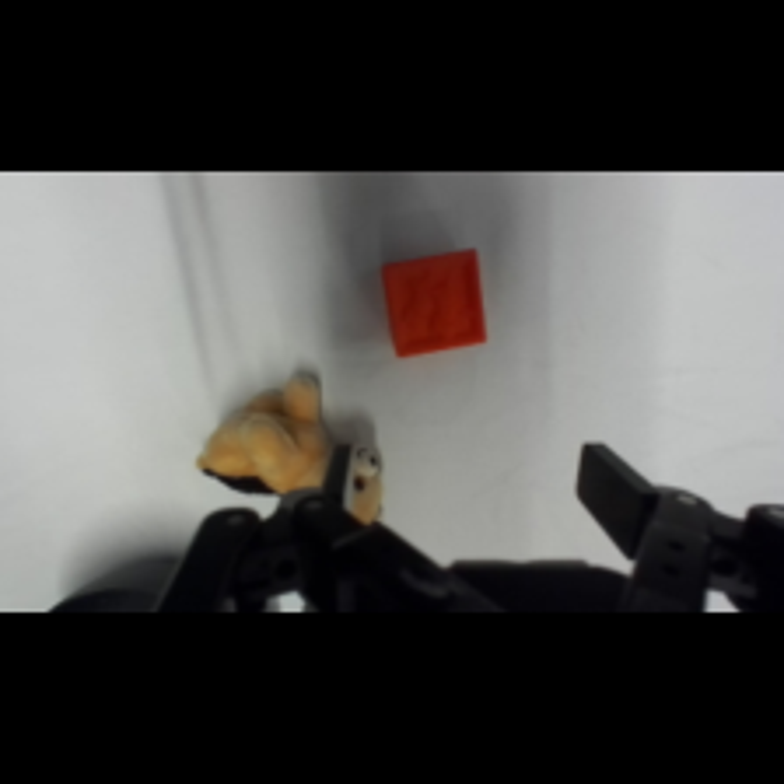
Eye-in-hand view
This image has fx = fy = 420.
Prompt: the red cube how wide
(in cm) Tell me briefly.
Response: roughly 5.8 centimetres

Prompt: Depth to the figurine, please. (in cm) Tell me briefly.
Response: Depth: 24.7 centimetres.

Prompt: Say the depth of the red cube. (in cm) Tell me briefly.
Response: About 24.9 centimetres from the camera.

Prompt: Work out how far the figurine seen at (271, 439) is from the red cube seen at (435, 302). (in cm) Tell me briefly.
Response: Around 12.5 centimetres, point to point.

